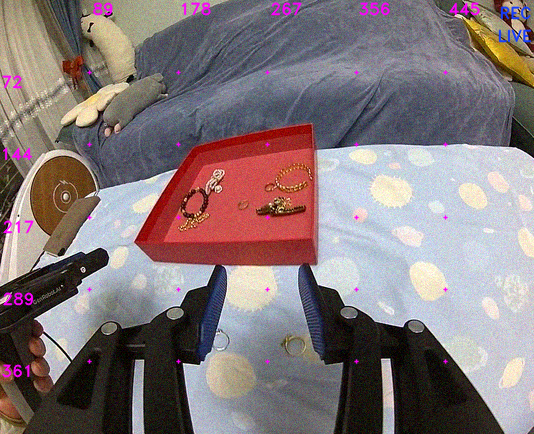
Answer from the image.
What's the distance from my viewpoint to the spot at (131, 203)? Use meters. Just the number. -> 0.440
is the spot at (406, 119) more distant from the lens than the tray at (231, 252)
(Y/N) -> Y
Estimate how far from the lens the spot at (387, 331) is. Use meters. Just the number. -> 0.069
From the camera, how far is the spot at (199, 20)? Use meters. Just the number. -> 0.991
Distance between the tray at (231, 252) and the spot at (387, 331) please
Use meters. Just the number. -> 0.198
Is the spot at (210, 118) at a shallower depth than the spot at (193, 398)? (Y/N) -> N
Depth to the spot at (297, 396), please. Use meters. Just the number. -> 0.155
